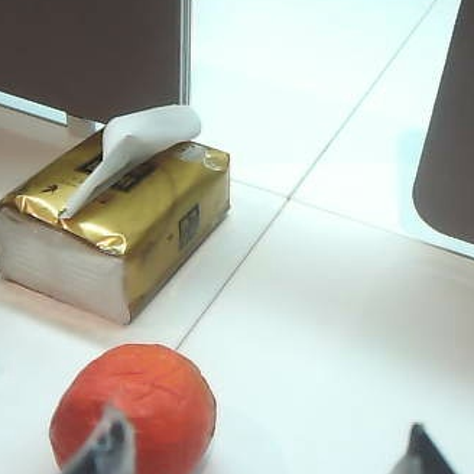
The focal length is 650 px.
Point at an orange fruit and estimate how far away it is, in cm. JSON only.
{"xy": [151, 382], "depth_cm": 29.6}
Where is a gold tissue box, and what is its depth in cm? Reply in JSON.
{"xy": [103, 259], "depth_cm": 38.9}
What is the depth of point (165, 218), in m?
0.419
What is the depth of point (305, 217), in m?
0.532
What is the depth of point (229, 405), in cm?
37.5
